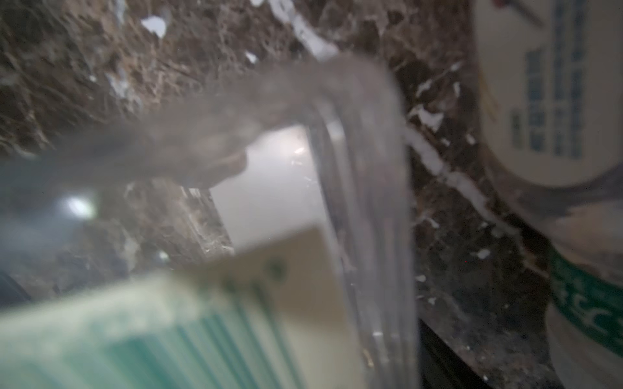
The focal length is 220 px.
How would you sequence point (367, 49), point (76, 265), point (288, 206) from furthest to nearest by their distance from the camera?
point (76, 265)
point (288, 206)
point (367, 49)

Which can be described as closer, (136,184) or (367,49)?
(367,49)

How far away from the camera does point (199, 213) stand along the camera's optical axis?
9.6 cm

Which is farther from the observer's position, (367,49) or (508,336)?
(508,336)

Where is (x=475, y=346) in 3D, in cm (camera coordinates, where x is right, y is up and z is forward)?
(7.6, -6.2, 9.8)

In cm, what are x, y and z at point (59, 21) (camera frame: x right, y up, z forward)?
(-8.9, 6.0, 7.8)

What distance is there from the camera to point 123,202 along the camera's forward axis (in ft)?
0.326

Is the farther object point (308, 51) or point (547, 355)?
point (547, 355)

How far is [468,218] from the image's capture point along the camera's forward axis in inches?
3.19

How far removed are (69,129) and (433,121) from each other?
143 millimetres

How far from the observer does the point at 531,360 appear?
3.82 inches

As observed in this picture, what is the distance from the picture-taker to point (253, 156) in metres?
0.085

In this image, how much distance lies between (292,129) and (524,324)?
122mm

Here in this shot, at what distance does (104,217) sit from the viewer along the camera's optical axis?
103mm

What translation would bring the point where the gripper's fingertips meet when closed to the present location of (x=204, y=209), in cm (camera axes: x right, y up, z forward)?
(-4.4, 4.7, 0.1)

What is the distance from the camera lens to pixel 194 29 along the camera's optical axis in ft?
0.241

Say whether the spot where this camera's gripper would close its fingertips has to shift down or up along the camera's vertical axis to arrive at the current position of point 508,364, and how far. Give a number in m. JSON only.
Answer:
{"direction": "down", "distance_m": 0.019}

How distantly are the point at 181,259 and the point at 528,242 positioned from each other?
0.477 ft

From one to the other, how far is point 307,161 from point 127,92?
7.3 centimetres

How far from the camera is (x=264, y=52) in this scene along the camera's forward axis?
0.239 feet

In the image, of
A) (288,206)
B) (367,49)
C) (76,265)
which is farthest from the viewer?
(76,265)

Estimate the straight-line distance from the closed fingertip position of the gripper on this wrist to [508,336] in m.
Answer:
0.088

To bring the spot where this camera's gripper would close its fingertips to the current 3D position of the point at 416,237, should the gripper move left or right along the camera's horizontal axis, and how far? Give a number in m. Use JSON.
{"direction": "right", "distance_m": 0.043}

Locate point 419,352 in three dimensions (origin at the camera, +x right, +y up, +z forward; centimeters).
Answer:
(3.7, -4.8, 7.4)

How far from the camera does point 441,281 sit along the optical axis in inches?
3.57

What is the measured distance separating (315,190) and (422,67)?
51mm

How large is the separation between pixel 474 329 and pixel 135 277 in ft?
0.541
